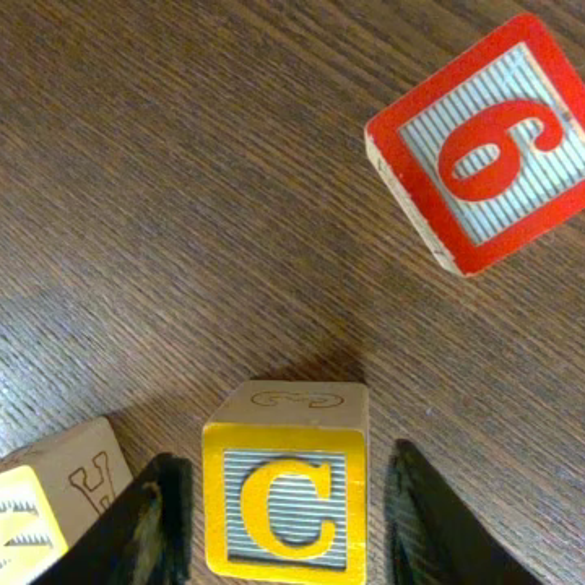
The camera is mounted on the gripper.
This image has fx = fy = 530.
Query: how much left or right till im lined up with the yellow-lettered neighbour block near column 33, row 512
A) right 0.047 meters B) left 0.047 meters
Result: B
